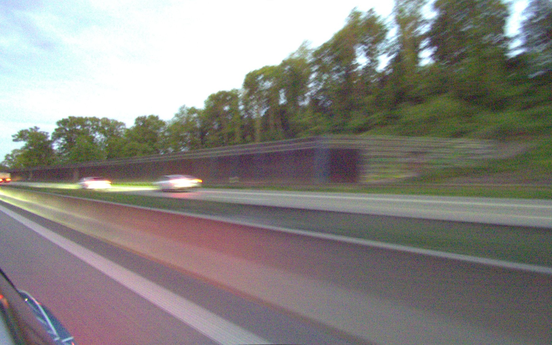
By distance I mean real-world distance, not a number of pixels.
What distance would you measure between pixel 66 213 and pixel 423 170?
1063 inches

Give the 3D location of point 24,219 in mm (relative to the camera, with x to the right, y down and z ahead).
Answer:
(-8588, 1618, 9968)

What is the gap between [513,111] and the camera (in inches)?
1206

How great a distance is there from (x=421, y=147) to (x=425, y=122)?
13.7 meters

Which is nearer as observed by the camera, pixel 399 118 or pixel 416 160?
pixel 416 160

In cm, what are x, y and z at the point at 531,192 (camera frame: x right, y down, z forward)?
(1583, 126, 1750)

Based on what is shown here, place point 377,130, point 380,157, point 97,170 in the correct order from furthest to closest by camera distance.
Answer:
point 97,170 → point 377,130 → point 380,157

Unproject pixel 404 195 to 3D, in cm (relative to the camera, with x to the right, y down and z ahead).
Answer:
(874, 155, 1895)

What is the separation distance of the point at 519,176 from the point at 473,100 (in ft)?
86.8

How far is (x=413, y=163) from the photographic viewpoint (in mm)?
26425

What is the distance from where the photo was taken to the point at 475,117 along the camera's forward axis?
3888 centimetres

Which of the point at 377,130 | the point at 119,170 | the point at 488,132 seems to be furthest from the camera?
the point at 119,170

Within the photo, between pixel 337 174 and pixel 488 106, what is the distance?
1179 inches

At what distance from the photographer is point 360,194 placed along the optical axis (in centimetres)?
2104

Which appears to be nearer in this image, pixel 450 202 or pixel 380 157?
pixel 450 202

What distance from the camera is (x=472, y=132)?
115 ft

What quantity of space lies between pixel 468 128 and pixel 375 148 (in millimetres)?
18923

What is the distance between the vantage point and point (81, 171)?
2703 inches

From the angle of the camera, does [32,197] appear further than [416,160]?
No

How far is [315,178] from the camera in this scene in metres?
26.2

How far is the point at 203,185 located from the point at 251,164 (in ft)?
26.3

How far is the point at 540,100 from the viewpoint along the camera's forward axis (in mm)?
33126

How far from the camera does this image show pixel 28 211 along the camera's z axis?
12.2 metres
